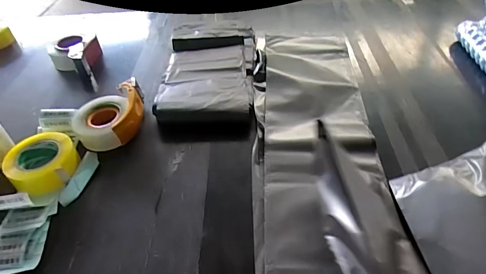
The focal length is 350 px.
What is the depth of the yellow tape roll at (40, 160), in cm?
68.5
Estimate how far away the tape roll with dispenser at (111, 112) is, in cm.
76.7
